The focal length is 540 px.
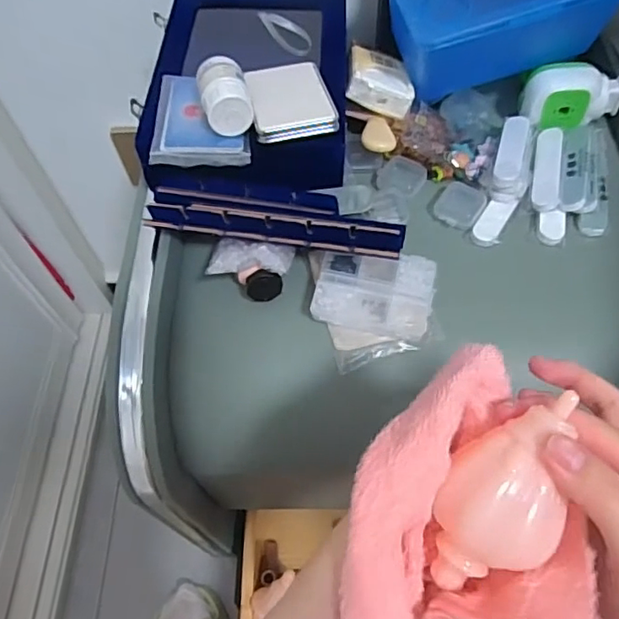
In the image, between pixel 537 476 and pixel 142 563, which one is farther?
pixel 142 563

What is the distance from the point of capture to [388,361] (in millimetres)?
393

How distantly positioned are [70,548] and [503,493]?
74.9 centimetres

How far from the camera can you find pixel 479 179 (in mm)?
447

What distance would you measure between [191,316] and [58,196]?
43.0 cm

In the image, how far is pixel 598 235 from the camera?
0.419m

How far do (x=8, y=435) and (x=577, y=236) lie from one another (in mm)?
722

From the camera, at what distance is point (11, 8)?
57.9 cm

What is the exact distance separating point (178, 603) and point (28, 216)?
0.550 meters

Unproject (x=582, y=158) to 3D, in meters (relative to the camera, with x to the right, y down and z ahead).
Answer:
(0.219, -0.120, 0.440)

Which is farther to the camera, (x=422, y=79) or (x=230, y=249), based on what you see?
(x=422, y=79)

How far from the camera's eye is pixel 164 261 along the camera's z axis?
40.7cm

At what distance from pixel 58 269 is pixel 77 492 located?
334 mm

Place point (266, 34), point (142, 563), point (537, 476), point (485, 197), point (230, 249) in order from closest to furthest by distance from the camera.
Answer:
point (537, 476)
point (230, 249)
point (485, 197)
point (266, 34)
point (142, 563)

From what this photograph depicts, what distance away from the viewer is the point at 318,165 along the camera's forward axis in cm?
41.0

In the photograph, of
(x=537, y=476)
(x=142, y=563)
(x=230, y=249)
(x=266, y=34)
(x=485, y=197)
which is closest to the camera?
(x=537, y=476)

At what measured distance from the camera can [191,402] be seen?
0.408m

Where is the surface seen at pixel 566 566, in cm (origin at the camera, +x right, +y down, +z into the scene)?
(9.7, 9.7, 19.8)

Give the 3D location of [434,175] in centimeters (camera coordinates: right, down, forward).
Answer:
(10.4, -11.0, 45.4)

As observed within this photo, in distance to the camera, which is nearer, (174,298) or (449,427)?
(449,427)

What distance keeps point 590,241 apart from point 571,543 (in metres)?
0.283

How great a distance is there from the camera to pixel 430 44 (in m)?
0.405

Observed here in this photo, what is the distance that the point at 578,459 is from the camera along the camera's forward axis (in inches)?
7.53
